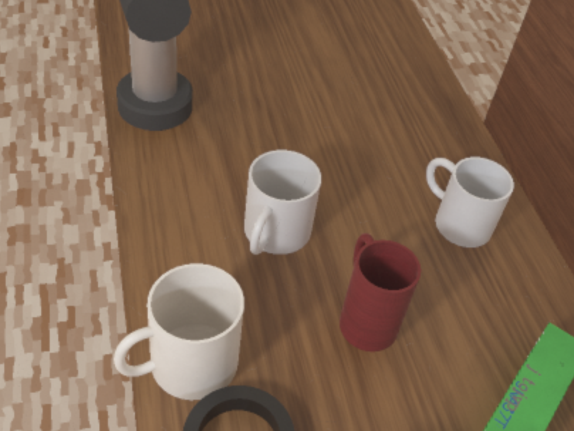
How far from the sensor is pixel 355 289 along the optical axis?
0.735 metres

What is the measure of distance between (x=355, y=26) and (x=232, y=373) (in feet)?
2.184

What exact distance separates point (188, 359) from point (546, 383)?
1.166ft

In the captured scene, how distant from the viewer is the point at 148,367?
0.719 metres

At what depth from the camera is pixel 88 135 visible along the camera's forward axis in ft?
7.184

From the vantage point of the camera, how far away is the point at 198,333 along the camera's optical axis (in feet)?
2.550

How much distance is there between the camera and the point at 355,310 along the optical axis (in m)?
0.751

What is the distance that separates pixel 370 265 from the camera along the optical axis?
2.541ft

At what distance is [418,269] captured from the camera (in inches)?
28.71

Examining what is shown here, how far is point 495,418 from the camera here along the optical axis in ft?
2.312

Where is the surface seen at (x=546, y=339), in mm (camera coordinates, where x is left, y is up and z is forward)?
(-272, -130, 771)

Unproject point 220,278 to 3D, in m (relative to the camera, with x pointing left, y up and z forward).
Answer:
(0.063, -0.060, 0.715)
